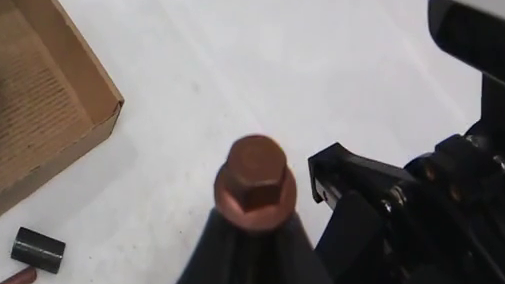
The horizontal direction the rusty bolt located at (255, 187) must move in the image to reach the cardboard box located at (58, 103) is left.
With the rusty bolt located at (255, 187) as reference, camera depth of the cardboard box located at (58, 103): farther.
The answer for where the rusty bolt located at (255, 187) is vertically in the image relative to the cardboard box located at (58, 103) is down.
